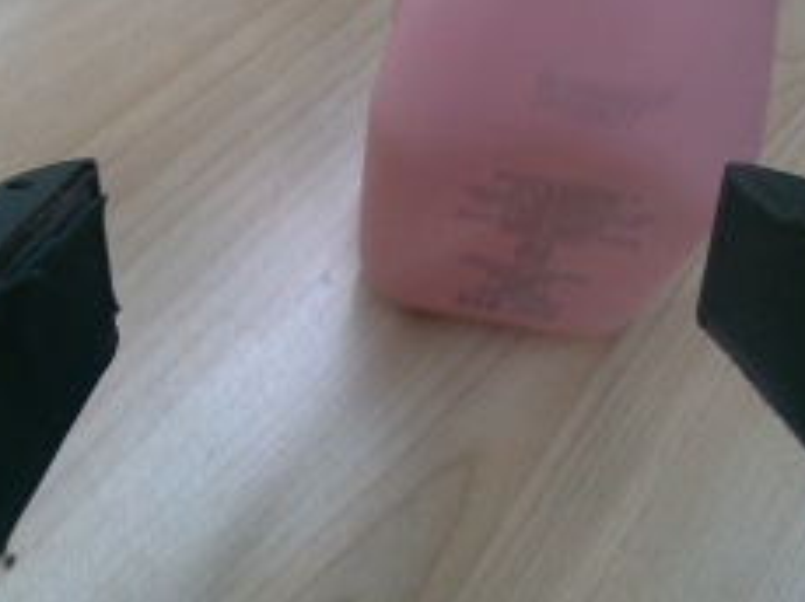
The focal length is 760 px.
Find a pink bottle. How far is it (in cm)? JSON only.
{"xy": [572, 127], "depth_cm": 11.8}
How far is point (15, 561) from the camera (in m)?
0.15
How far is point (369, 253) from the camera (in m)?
0.17
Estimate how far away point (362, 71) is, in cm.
22.8
